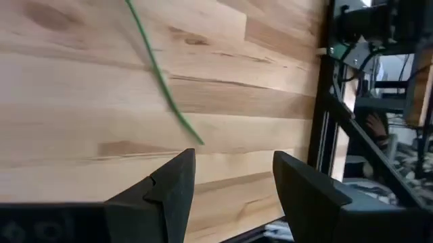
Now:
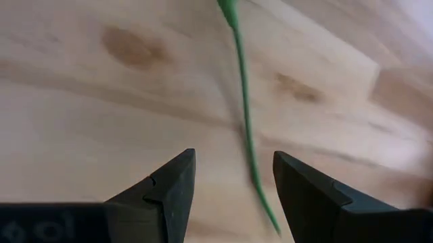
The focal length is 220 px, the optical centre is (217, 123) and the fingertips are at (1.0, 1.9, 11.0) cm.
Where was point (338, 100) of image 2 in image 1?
[221, 43]
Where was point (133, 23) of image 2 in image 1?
out of view
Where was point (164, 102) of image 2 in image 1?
[87, 55]
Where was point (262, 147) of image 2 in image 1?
[172, 82]
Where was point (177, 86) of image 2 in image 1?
[94, 42]
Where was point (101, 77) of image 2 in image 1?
[31, 40]
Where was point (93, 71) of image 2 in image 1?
[24, 36]
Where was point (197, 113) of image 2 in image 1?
[115, 61]
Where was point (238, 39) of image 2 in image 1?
[131, 4]
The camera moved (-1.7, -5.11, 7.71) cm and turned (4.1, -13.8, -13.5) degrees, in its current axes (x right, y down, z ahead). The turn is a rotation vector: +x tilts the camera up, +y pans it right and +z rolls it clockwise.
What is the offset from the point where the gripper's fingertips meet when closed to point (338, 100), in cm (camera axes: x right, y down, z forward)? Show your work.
Same point in image 1: (221, 43)
Lens distortion: small
Corrected for the turn = (221, 43) rotated by (-4.1, 13.8, 13.5) degrees = (292, 67)
Disparity in x = 292 - 338 = -46 px
Pixels from centre = 292 - 217 = 75 px
Depth = (focal length × move right - pixels from centre × move ahead) / disparity = (220 × (-1.7) - 75 × 7.71) / (-46) = (-374 - 578.25) / (-46) = -952.25 / (-46) = 20.7 cm
Right of the camera = (x - centre x) × depth / focal length = (338 - 217) × 20.7 / 220 = 11.4 cm
Down from the camera = (y - centre y) × depth / focal length = (100 - 123) × 20.7 / 220 = -2.2 cm
From the fingertips = (right, down, depth) - fingertips = (11.4, -2.2, 20.7) - (1.0, 1.9, 11.0) = (10.4, -4.1, 9.7) cm
Is that point where the fingertips would close? no
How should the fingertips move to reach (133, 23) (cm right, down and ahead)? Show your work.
Same point in image 1: out of view, so can't triangulate
Depth ≈ 11.8 cm
Right of the camera = (x - centre x) × depth / focal length = (133 - 217) × 11.8 / 220 = -4.5 cm
Down from the camera = (y - centre y) × depth / focal length = (23 - 123) × 11.8 / 220 = -5.4 cm
From the fingertips = (right, down, depth) - fingertips = (-4.5, -5.4, 11.8) - (1.0, 1.9, 11.0) = (-5.5, -7.3, 0.8) cm
Is that point where the fingertips would close? no
